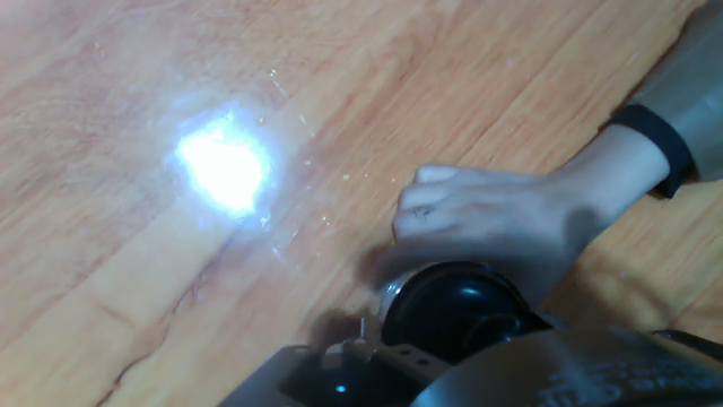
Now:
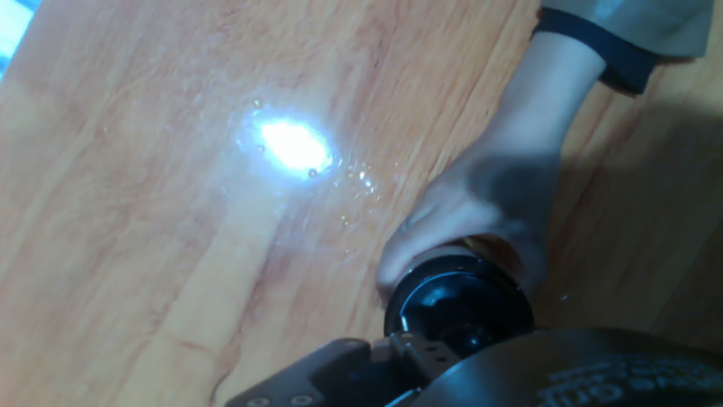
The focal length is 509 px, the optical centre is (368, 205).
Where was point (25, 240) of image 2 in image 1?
out of view
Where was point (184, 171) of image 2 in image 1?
[169, 119]
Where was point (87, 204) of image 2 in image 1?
[44, 120]
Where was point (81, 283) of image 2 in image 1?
[5, 206]
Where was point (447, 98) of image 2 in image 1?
[460, 132]
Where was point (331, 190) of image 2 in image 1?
[321, 186]
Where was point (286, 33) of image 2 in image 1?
[323, 16]
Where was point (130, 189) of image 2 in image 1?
[100, 119]
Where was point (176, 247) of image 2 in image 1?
[133, 197]
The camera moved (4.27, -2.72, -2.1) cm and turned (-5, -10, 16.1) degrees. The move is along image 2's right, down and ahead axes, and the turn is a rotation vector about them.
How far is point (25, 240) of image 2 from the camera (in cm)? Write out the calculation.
Match in image 1: out of view, so can't triangulate
Depth by eye ≈ 33.2 cm
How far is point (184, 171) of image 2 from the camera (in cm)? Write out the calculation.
Match in image 1: (169, 119)
Lens distortion: small
Corrected for the turn = (169, 119) rotated by (5, 10, -16.1) degrees = (242, 124)
Shift in x = 242 - 184 = 58 px
Pixels from centre = 242 - 368 = -126 px
Depth = (focal length × move right - pixels from centre × move ahead) / shift = (509 × 4.27 - (-126) × (-2.1)) / 58 = (2173.43 - 264.6) / 58 = 1908.83 / 58 = 32.9 cm
